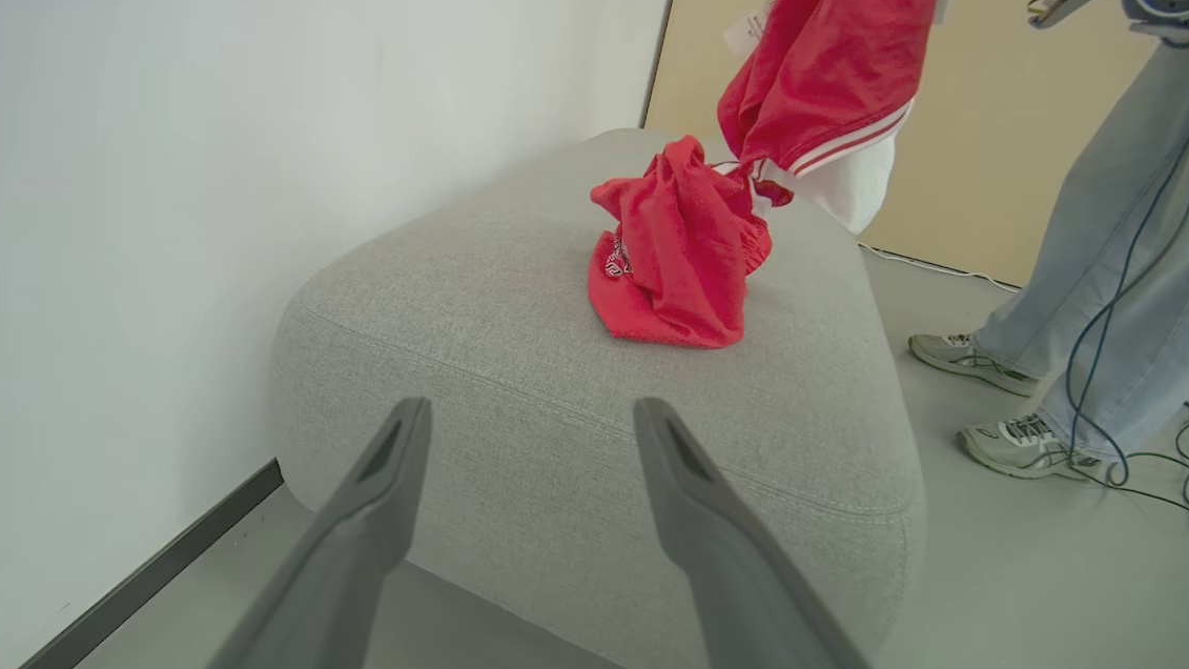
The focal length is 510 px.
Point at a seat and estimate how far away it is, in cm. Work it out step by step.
Pixel: (521, 333)
Edge pixels: (346, 254), (926, 538)
Span in the image = √((926 - 346)² + (538 - 254)²) = 646 px
Actual span ≈ 49.9 cm
Depth = focal length × actual span / span in the image = 510 × 49.9 / 646 = 39.4 cm
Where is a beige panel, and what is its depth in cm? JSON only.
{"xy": [984, 123], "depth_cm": 136.8}
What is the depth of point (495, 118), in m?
0.832
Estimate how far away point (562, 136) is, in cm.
113.7
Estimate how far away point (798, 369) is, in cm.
37.6
